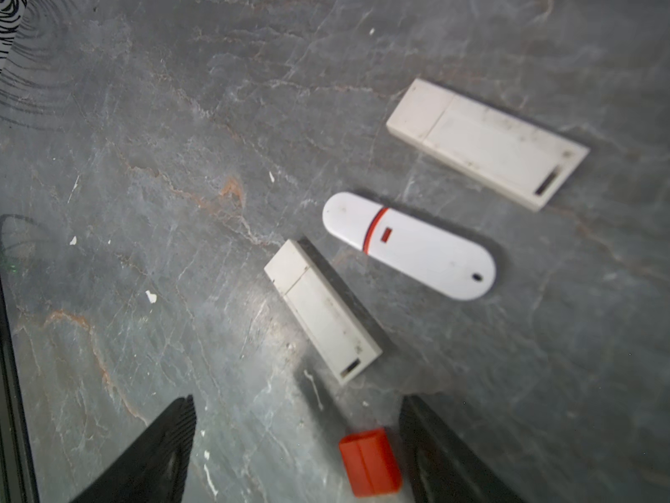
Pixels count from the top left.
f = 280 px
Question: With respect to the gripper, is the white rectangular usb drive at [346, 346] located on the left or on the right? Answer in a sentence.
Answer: From the hand's current position, the white rectangular usb drive at [346, 346] is to the right.

